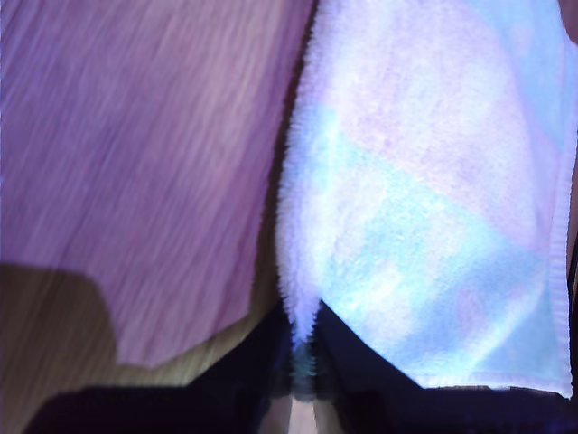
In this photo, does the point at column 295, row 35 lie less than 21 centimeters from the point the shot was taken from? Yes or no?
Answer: yes
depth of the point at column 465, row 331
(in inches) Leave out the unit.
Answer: 7.5
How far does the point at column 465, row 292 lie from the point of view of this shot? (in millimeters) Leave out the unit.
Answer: 193
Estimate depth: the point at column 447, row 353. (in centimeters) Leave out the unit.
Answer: 17.9
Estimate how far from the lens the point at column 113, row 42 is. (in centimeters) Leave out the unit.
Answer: 9.3
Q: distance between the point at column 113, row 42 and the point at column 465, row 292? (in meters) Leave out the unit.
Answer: 0.174
